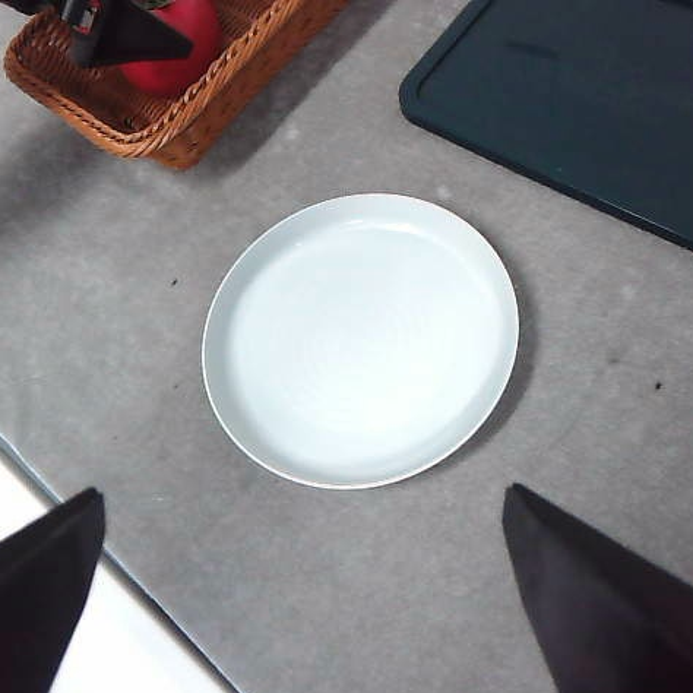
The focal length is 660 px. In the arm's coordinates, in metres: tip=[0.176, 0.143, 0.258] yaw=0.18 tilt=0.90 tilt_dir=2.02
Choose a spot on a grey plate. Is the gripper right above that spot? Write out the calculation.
Grey plate: pixel (361, 336)
Going straight down, the gripper lands at: (456, 625)
Error right in the image ≈ -0.037 m
Error up in the image ≈ 0.157 m
Image right, in the arm's axes = (cos(yaw), sin(yaw)) = (cos(0.18), sin(0.18)) = (0.984, 0.179)
Image up, in the arm's axes = (-sin(yaw), cos(yaw)) = (-0.179, 0.984)
Move = error right × image right + error up × image up = -0.037 × (0.984, 0.179) + 0.157 × (-0.179, 0.984) = (-0.065, 0.148) m
Target = tip + move = (0.176, 0.143) + (-0.065, 0.148) = (0.111, 0.291) m
Length of the move = √((-0.065)² + 0.148²) = 0.162 m
Lined up (within 0.02 m)? 0.162 ≥ 0.02, so no
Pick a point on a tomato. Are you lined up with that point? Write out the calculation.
Tomato: pixel (192, 35)
Going straight down, the gripper lands at: (456, 625)
Error right in the image ≈ -0.136 m
Error up in the image ≈ 0.381 m
Image right, in the arm's axes = (cos(yaw), sin(yaw)) = (cos(0.18), sin(0.18)) = (0.984, 0.179)
Image up, in the arm's axes = (-sin(yaw), cos(yaw)) = (-0.179, 0.984)
Move = error right × image right + error up × image up = -0.136 × (0.984, 0.179) + 0.381 × (-0.179, 0.984) = (-0.202, 0.351) m
Target = tip + move = (0.176, 0.143) + (-0.202, 0.351) = (-0.026, 0.494) m
Length of the move = √((-0.202)² + 0.351²) = 0.405 m
Lined up (within 0.02 m)? 0.405 ≥ 0.02, so no
